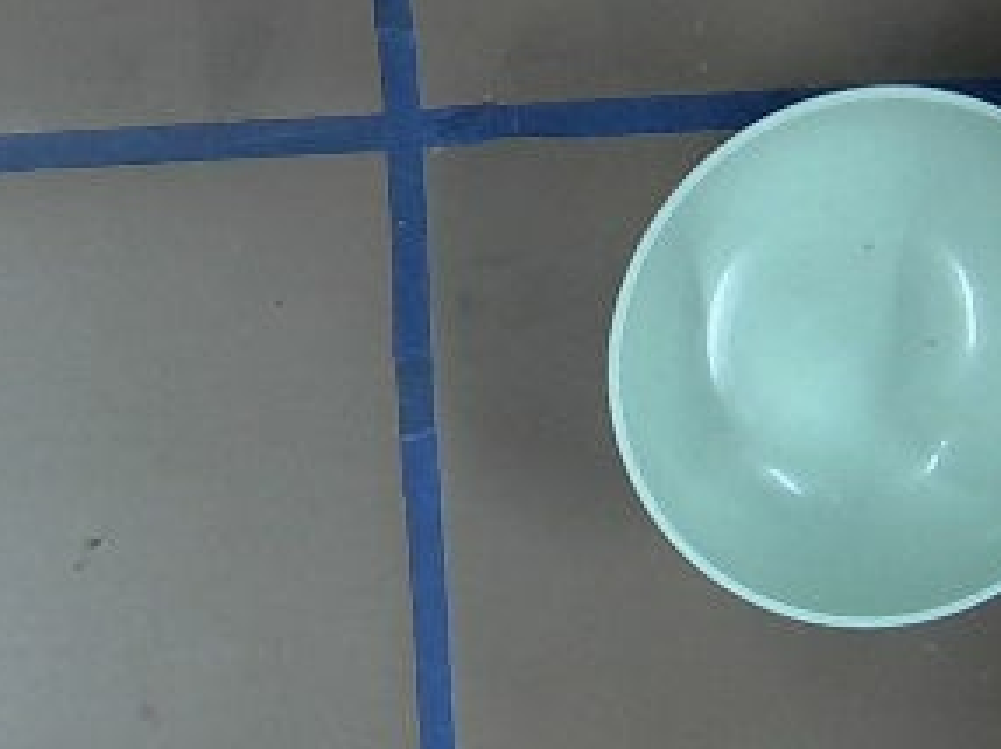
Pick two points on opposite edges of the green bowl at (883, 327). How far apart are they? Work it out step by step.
Real size ~ 13.6 cm
Opposite edges: (880, 89), (880, 624)
Size in pixels = 624 - 89 = 535 px
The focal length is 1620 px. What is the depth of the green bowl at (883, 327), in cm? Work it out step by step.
Depth = focal length * real size / size in pixels = 1620 * 13.6 / 535 = 41.2 cm
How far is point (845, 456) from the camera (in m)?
0.458
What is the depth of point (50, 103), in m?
0.436
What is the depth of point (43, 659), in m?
0.466
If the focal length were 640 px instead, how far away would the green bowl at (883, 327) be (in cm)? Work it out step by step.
Depth = focal length * real size / size in pixels = 640 * 13.6 / 535 = 16.3 cm
